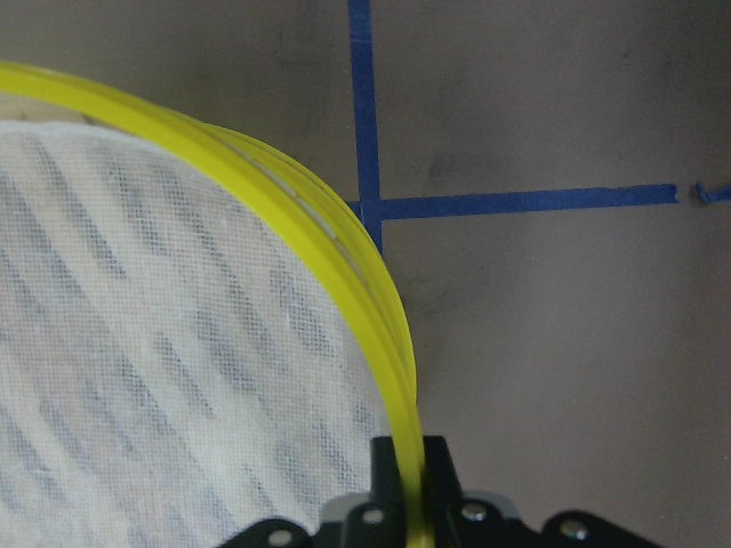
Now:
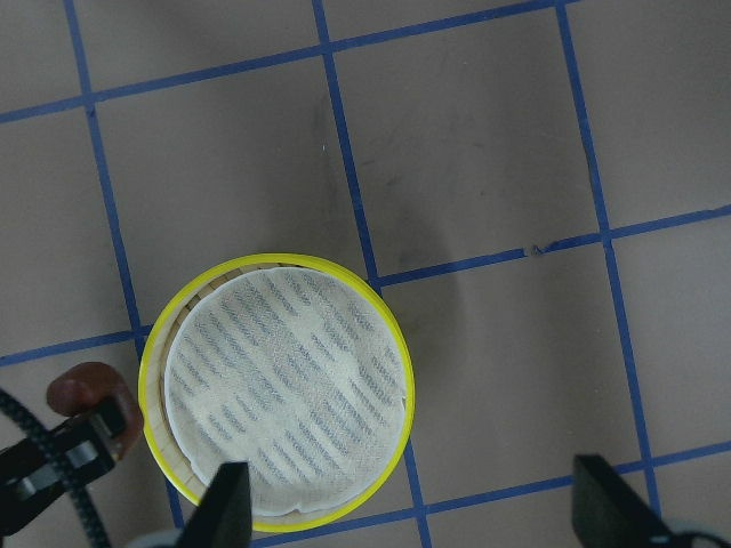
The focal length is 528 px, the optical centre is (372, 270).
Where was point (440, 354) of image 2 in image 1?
[474, 363]
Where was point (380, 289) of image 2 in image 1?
[380, 224]
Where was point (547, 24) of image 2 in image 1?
out of view
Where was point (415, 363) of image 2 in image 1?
[425, 373]
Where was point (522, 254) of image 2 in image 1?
[671, 196]
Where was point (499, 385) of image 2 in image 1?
[569, 428]
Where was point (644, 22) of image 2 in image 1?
out of view
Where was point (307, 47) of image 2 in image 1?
out of view
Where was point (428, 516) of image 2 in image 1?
out of view
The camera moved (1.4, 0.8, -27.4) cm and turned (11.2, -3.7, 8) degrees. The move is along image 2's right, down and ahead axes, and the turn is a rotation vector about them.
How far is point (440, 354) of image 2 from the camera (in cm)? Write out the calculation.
In image 1: (474, 363)
Lens distortion: small
With the camera's turn undone = (474, 363) rotated by (-11.2, 3.7, -8) degrees = (537, 458)
Disparity in y = 458 - 354 = 104 px
Pixels from centre = 458 - 270 = 188 px
Depth = (focal length * move down - pixels from centre * move ahead) / disparity = (528 * 0.8 - 188 * (-27.4)) / 104 = (422.4 - (-5151.2)) / 104 = 5573.6 / 104 = 53.6 cm
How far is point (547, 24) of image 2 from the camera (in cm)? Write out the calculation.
In image 1: out of view, so can't triangulate
Depth by eye: about 52.5 cm
